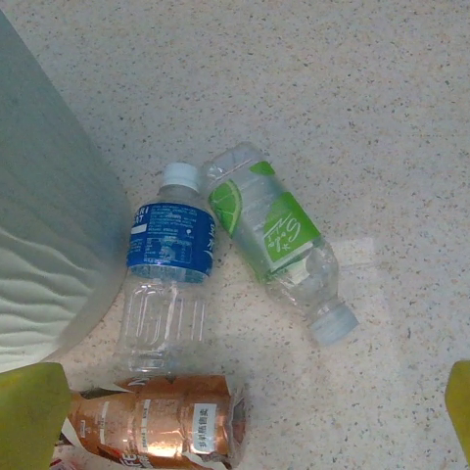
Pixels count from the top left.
What would the white-capped blue-labelled bottle at (173, 230) measure tip to tip?
Answer:
Around 158 millimetres
Width of the white-capped blue-labelled bottle at (173, 230) greater than 78 millimetres? Write 1 for yes and 0 for no.
Answer:
0
